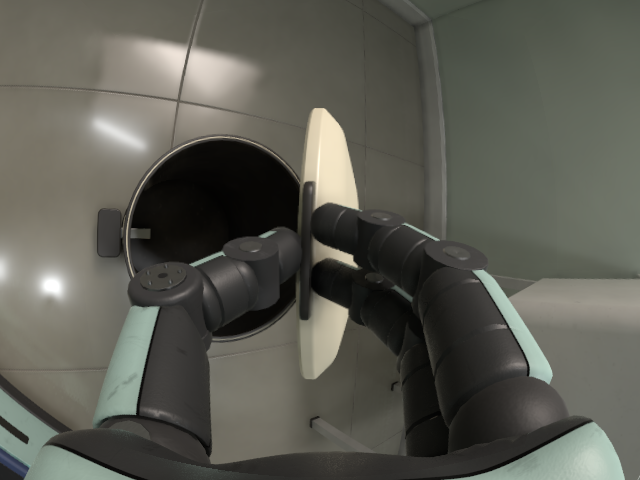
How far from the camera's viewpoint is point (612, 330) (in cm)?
26.6

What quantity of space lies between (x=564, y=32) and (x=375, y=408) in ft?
5.295

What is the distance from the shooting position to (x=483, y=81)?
949 mm

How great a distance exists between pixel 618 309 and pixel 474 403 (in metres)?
0.466

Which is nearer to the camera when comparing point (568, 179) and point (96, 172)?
point (96, 172)

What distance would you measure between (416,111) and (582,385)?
1.147 metres

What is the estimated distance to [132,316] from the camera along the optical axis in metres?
0.074

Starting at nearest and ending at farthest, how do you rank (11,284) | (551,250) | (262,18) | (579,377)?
(579,377), (11,284), (262,18), (551,250)

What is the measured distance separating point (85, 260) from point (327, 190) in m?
0.580

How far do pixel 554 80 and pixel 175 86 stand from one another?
1174 millimetres

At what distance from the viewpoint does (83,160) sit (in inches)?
18.60

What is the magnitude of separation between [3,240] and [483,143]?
1432 mm

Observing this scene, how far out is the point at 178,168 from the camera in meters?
0.457

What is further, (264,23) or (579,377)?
(264,23)

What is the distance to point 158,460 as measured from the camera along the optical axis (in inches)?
1.21

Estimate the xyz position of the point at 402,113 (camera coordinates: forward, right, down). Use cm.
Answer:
(108.9, 32.5, -49.8)

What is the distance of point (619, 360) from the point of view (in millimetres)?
248

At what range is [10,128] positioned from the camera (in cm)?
35.3

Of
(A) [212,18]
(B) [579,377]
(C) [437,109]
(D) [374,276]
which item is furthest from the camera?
(C) [437,109]

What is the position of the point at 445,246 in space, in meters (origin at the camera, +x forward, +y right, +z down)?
(0.098, 0.043, 0.002)

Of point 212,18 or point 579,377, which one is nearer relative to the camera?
point 579,377

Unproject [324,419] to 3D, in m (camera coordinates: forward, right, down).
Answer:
(0.896, 0.015, 0.605)

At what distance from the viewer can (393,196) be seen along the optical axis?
1058mm
